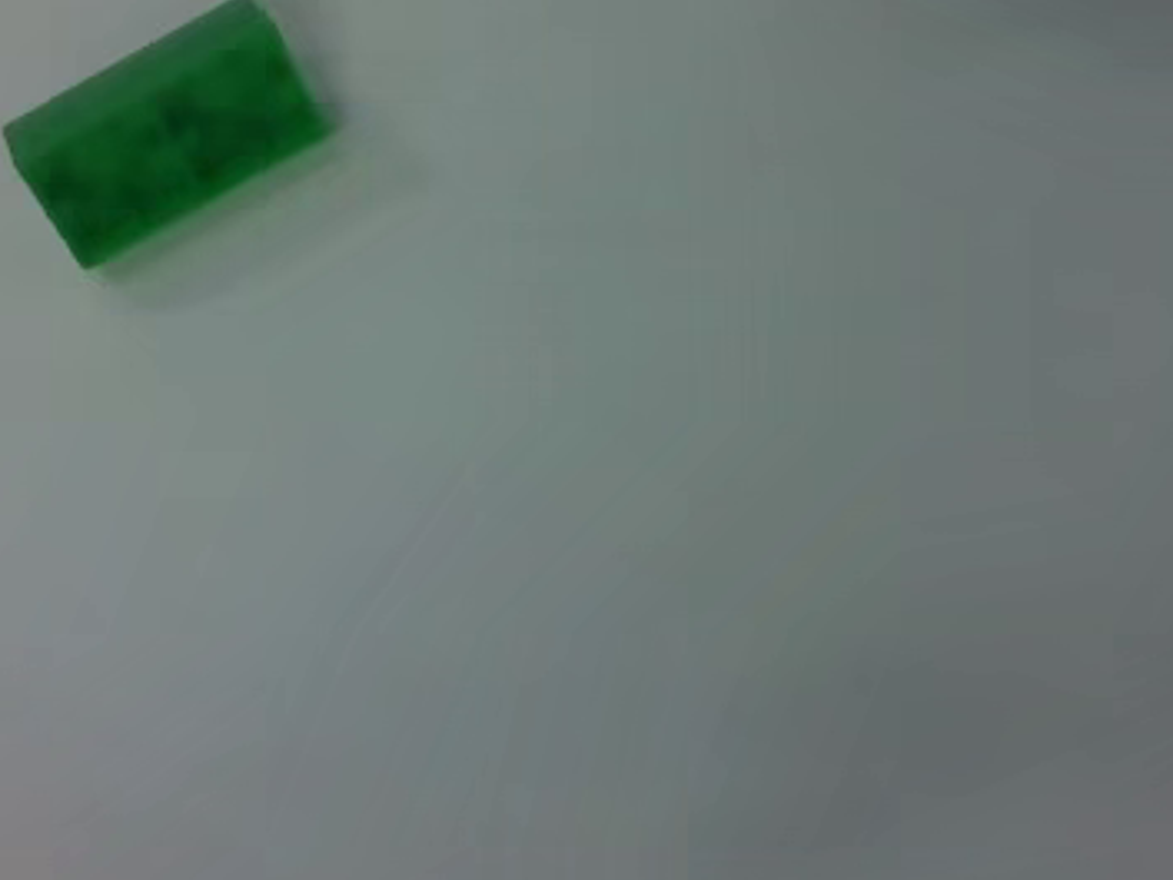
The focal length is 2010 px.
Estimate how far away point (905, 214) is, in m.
0.21
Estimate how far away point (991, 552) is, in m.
0.20
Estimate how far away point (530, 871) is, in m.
0.20
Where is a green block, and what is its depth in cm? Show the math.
Position in the image: (204, 111)
Opposite edges: (40, 202), (291, 59)
Size in the image = √((291 - 40)² + (202 - 59)²) = 289 px
Actual size ≈ 3.1 cm
Distance from the camera = focal length × actual size / size in the image = 2010 × 3.1 / 289 = 21.6 cm
